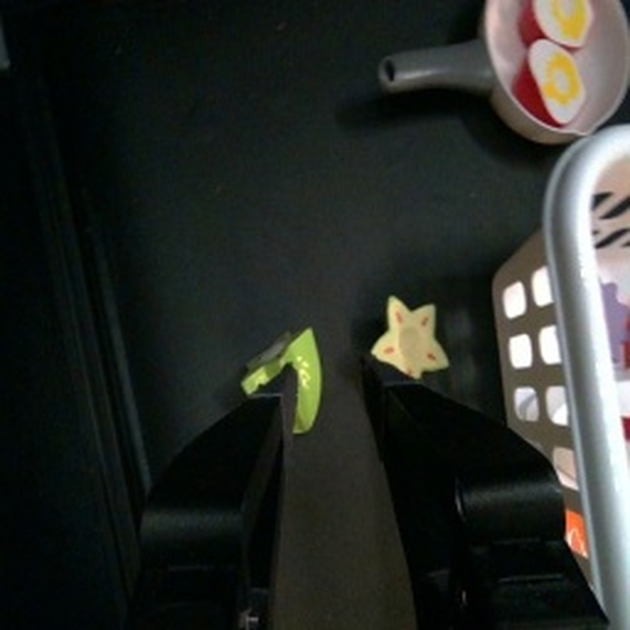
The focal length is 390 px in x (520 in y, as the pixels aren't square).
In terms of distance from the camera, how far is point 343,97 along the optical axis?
10.59 inches

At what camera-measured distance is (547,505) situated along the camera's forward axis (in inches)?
2.80

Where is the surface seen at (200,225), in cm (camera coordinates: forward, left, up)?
(25.2, 7.5, 4.6)

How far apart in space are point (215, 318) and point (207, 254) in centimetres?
3.2

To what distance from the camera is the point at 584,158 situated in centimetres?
17.0

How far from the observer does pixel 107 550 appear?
0.226 meters

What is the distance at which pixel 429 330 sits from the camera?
9.16 inches

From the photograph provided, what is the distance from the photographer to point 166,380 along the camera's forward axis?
9.42 inches

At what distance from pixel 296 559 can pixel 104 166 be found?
0.225m

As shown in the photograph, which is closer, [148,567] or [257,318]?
[148,567]

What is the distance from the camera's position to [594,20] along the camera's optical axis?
28.5cm

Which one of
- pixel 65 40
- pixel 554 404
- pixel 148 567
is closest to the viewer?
pixel 148 567

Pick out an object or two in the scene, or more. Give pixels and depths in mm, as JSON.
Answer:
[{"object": "white basket", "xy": [582, 296], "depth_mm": 161}, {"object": "pale yellow star slice", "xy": [409, 340], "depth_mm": 231}, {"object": "green wedge", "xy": [308, 380], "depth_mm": 226}]

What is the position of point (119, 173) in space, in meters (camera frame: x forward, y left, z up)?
(0.250, 0.128, 0.071)

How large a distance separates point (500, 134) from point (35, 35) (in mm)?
323

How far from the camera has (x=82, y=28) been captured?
0.258 meters

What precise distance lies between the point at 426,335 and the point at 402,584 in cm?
11.8

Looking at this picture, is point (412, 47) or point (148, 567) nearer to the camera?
point (148, 567)
